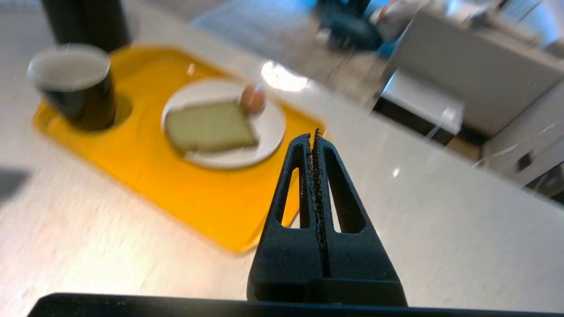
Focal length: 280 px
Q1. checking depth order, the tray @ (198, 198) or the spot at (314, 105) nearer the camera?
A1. the tray @ (198, 198)

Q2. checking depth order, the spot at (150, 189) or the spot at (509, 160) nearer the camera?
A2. the spot at (150, 189)

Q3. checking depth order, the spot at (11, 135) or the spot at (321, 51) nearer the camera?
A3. the spot at (11, 135)

